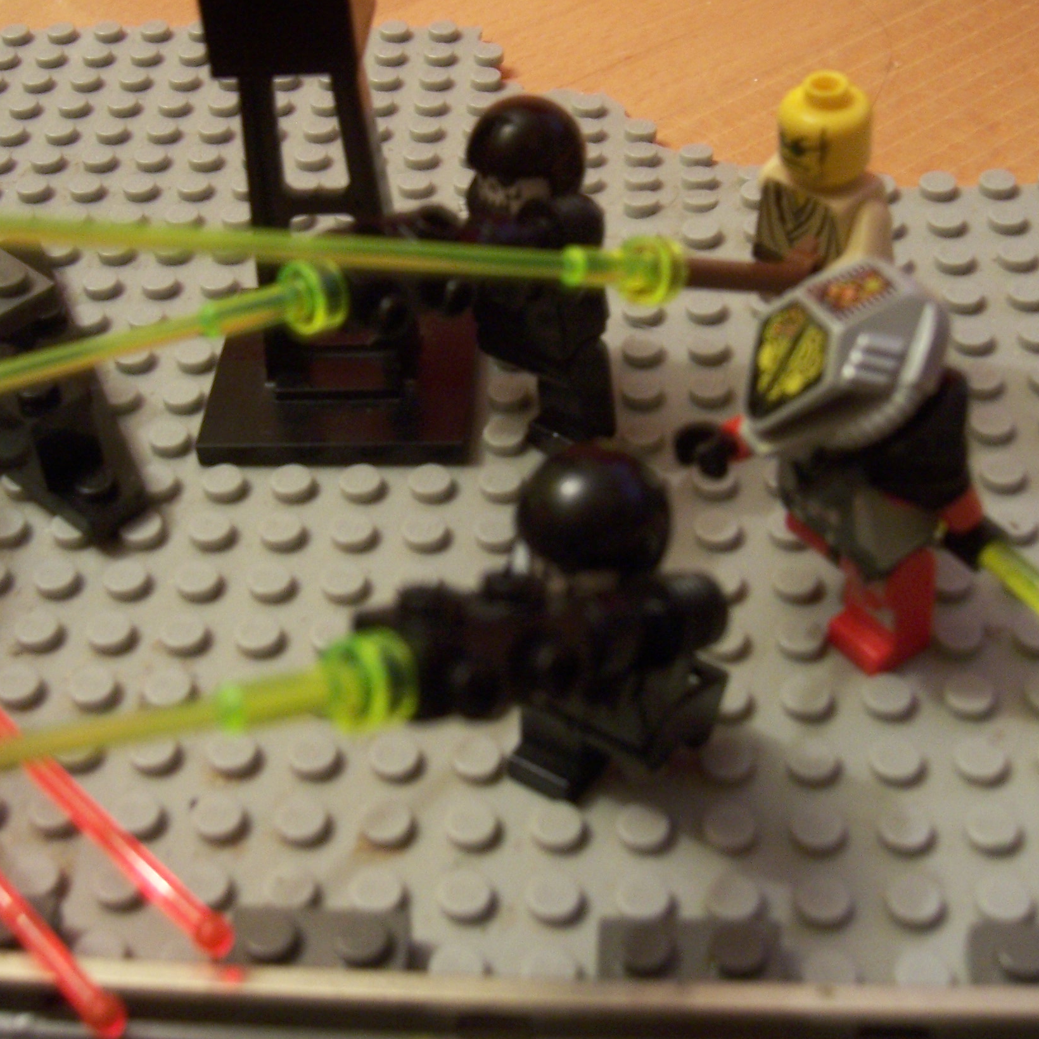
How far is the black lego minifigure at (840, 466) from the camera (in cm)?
16.6
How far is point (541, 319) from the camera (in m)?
0.183
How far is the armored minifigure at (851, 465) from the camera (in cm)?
16.6
